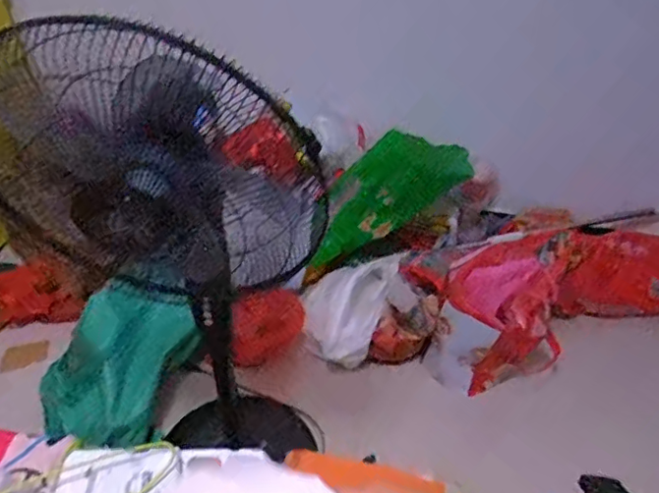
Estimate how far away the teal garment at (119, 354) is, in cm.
125.6
